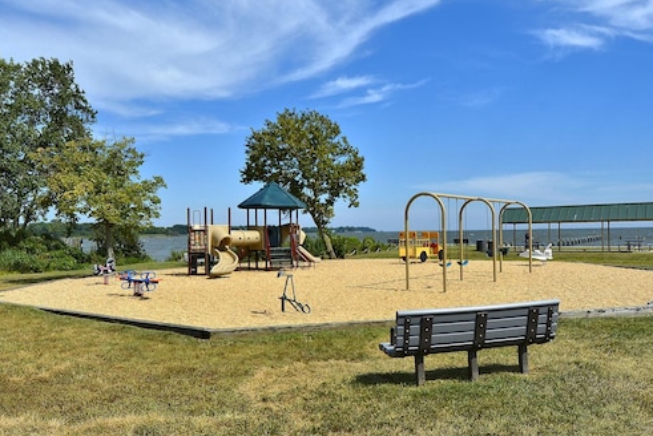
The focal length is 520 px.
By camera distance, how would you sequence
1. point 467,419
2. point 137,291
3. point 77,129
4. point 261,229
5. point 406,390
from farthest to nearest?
point 77,129, point 261,229, point 137,291, point 406,390, point 467,419

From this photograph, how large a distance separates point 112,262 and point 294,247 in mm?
7713

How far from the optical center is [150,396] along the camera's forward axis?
17.7ft

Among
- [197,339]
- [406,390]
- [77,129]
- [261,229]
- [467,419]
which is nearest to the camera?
[467,419]

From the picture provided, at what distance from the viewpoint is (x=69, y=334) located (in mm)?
8868

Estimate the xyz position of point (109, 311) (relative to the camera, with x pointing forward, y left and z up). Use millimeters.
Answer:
(11135, 4583, -1995)

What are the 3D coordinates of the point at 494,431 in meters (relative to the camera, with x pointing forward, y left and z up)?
(4.19, -1.38, -1.75)

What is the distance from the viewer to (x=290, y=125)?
3070 cm

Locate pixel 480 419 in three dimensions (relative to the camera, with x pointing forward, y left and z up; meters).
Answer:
(4.47, -1.35, -1.76)

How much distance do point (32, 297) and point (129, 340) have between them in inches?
289

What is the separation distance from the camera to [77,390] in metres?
5.70

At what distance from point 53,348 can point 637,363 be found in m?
7.99

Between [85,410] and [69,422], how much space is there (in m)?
0.32

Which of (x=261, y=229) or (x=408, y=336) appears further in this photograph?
(x=261, y=229)

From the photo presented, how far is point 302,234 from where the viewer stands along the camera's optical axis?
25231mm

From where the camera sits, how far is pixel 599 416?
4.47m

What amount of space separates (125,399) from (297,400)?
5.80 feet

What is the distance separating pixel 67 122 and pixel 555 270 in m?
32.3

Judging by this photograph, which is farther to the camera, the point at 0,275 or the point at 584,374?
the point at 0,275

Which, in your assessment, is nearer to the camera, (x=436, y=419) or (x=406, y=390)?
(x=436, y=419)

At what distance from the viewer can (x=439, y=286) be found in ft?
50.0

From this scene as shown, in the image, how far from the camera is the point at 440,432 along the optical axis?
4.20m

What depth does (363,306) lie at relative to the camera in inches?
443
